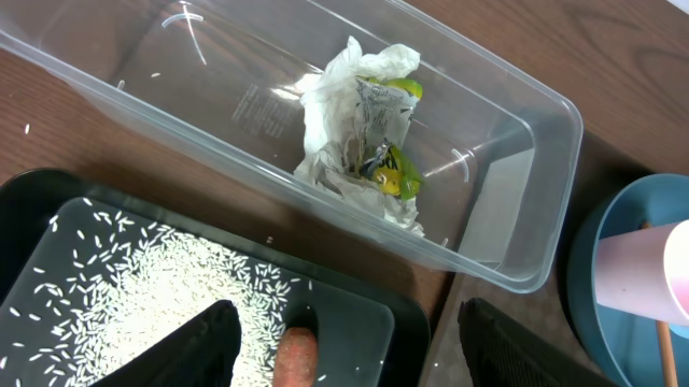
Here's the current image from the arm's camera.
The black tray at column 34, row 194 is located 22.2 cm from the end effector's fingertips.
